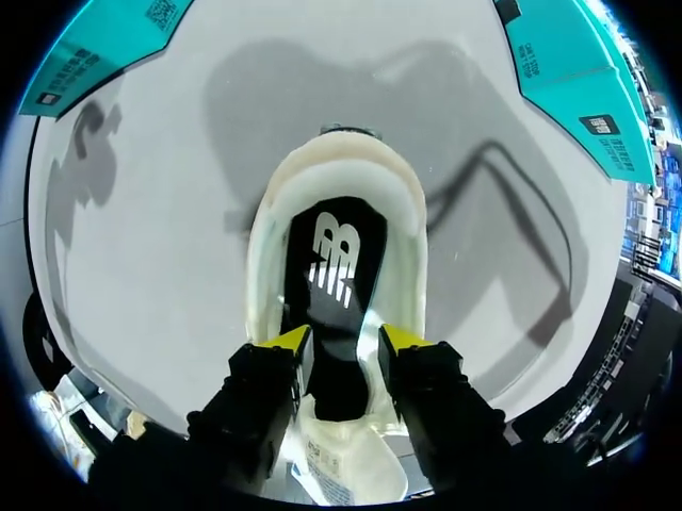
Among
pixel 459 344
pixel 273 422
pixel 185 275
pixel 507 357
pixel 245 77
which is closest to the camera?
pixel 273 422

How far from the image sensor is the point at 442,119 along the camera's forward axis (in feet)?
0.521

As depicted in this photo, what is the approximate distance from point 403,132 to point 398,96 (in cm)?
3.3

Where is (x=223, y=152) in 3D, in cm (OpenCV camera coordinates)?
(-9.6, -7.5, 15.1)

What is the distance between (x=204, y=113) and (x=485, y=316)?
34.5 cm

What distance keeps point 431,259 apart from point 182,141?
0.796 feet

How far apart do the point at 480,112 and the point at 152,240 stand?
335 mm

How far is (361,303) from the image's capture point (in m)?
0.133

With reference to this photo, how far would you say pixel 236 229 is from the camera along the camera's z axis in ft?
0.548

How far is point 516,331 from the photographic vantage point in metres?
0.224

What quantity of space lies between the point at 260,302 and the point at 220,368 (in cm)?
17.9

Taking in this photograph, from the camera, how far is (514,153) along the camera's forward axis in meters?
0.169

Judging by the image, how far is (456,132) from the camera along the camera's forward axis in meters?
0.162

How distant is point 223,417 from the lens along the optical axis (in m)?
0.046

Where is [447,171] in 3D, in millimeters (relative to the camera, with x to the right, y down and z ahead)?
(88, -63, 170)

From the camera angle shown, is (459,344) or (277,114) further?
(459,344)

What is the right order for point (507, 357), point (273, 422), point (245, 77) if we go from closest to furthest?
point (273, 422), point (245, 77), point (507, 357)

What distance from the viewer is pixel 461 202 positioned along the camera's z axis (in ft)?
0.581

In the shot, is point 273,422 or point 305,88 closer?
point 273,422

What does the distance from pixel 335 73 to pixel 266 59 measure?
0.203 feet

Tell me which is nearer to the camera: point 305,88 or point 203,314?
point 305,88

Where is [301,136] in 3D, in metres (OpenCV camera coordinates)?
(-0.032, -0.083, 0.155)

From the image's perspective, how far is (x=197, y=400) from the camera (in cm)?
20.9
